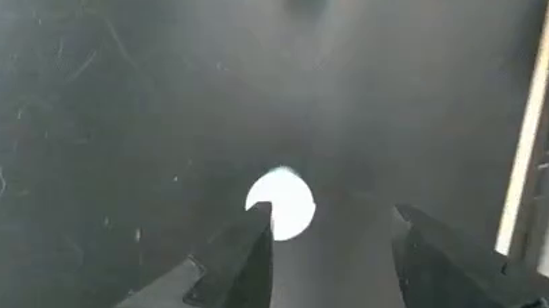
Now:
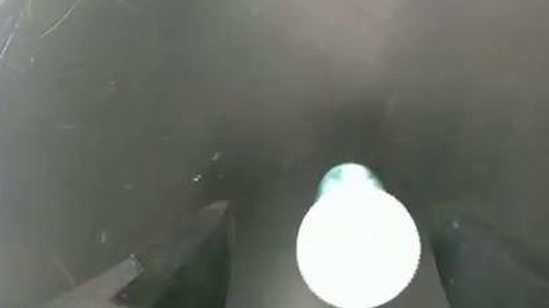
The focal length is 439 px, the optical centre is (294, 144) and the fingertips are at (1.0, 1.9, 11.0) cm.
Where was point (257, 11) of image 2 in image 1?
[220, 65]
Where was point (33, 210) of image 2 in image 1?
[53, 205]
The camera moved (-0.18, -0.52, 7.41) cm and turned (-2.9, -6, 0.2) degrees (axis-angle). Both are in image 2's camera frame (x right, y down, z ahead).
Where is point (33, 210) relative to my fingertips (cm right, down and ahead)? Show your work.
In image 1: (53, 205)
Lens distortion: small
Without the rotation = (53, 205) rotated by (2.9, 6, -0.2) degrees = (111, 181)
Shift in x = 111 − 33 = 78 px
Pixels from centre = 111 − 294 = -183 px
Depth = (focal length × move right − pixels from centre × move ahead) / shift = (439 × (-0.18) − (-183) × 7.41) / 78 = (-79.02 − (-1356.03)) / 78 = 1277.01 / 78 = 16.4 cm
Right of the camera ≈ -9.9 cm
Down from the camera ≈ 2.5 cm
Offset = (right, down, depth) − fingertips = (-9.9, 2.5, 16.4) − (1.0, 1.9, 11.0) = (-10.9, 0.6, 5.4) cm
If I closed now, would that point be between the fingertips? no
